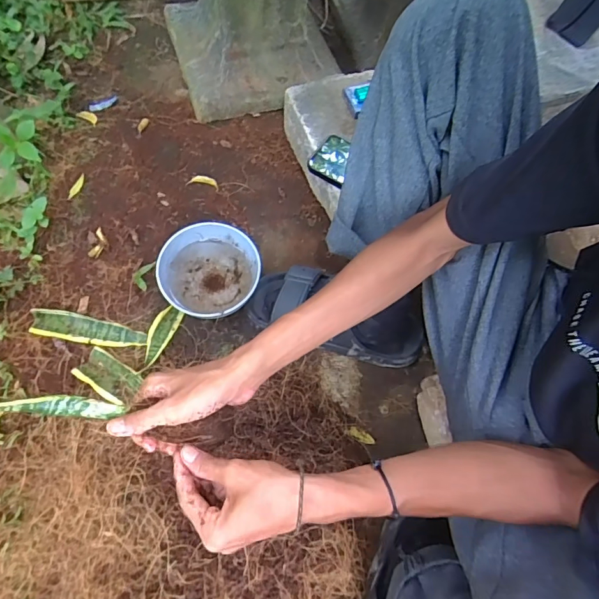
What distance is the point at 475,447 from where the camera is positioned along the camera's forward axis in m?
0.377

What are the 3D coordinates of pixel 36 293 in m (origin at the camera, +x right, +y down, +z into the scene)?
(-0.408, -0.009, 0.661)

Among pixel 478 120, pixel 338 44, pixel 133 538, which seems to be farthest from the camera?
pixel 338 44

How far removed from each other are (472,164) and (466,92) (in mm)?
67

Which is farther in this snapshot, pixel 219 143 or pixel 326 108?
pixel 219 143

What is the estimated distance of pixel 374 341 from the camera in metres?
0.627

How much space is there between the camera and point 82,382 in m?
0.609

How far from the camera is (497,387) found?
0.430m

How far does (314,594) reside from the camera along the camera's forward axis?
0.519m

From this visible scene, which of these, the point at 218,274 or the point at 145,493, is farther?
the point at 218,274

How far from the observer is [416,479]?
0.353 m

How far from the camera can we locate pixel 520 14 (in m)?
0.332

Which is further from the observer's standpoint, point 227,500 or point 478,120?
point 478,120

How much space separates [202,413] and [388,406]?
1.223 feet

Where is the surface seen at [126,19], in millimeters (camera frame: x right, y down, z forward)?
(-379, -613, 934)

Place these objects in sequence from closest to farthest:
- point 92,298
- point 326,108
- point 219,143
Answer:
1. point 92,298
2. point 326,108
3. point 219,143

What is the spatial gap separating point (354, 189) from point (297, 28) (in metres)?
0.483

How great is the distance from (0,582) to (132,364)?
288 millimetres

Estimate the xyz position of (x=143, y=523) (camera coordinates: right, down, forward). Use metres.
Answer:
(-0.196, 0.281, 0.536)

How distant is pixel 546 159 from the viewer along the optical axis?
296 mm

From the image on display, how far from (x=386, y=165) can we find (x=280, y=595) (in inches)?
19.98

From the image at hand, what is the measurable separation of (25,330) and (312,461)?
0.458 meters

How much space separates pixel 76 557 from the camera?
528 millimetres
